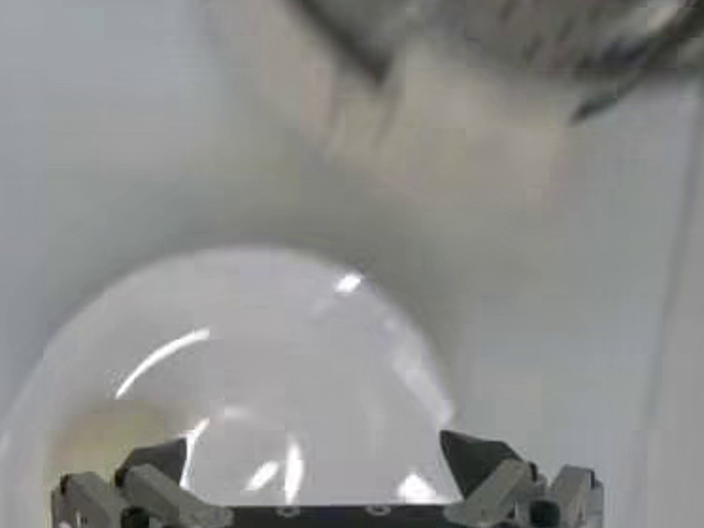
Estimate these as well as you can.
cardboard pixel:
not in view
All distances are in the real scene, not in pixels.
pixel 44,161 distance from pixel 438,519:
337 mm
